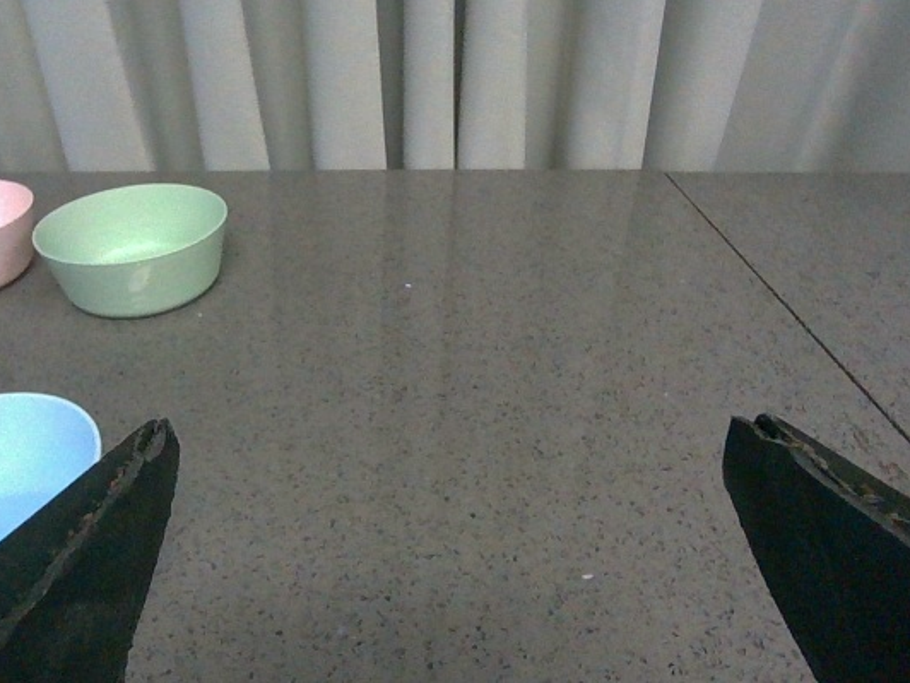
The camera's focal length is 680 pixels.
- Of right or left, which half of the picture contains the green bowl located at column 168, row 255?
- Left.
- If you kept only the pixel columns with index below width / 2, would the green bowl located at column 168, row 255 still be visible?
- Yes.
